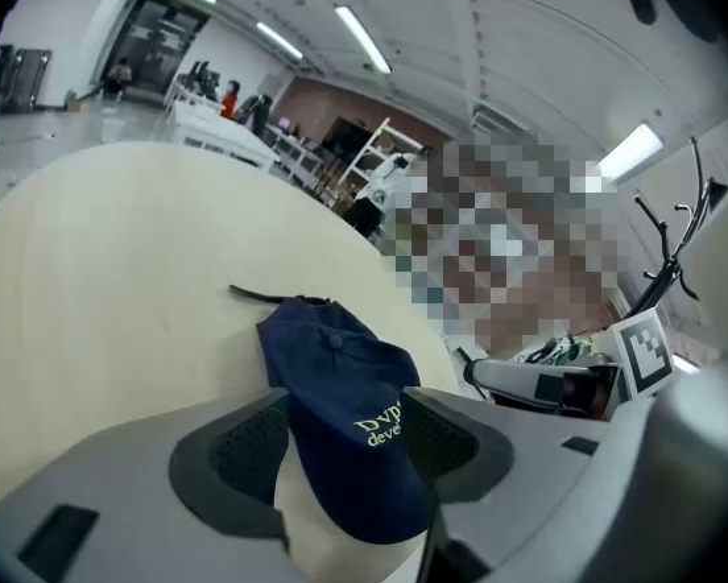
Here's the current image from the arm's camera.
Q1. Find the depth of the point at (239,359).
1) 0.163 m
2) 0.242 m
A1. 1

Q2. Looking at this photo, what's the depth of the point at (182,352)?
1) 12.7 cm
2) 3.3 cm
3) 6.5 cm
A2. 1

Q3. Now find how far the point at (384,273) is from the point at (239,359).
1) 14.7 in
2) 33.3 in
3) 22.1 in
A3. 3

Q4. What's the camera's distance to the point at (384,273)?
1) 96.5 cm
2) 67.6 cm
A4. 2

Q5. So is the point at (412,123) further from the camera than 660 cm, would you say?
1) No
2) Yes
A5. 1

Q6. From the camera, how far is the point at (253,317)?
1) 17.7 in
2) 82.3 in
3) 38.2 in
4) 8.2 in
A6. 4

